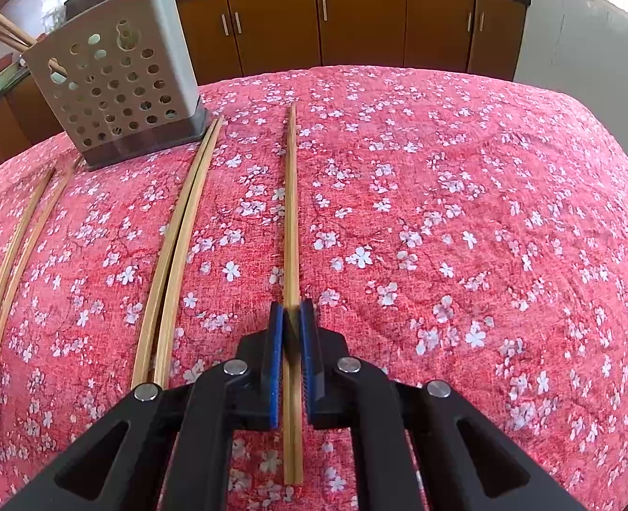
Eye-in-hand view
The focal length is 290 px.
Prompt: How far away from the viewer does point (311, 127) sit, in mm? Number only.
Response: 217

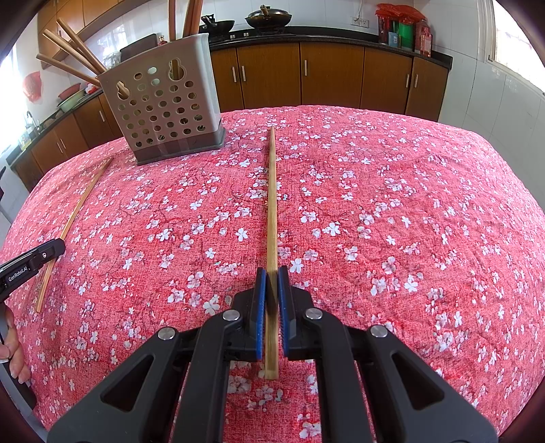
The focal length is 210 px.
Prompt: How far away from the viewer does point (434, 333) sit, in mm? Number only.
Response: 89

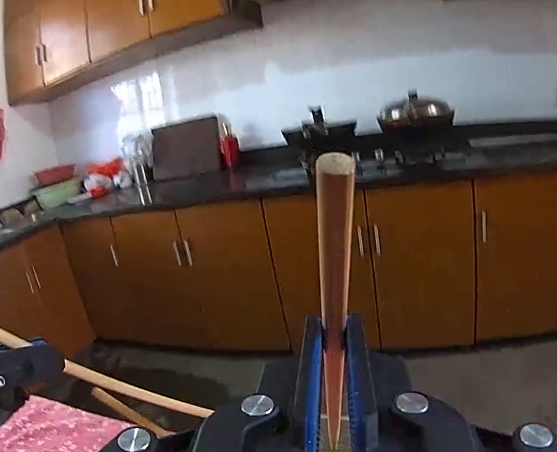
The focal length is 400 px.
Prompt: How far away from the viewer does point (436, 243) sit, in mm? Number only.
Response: 1335

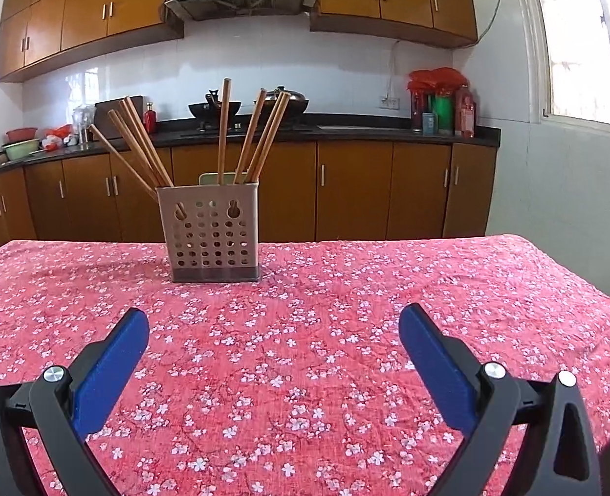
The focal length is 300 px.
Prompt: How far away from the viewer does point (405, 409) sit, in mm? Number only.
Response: 228

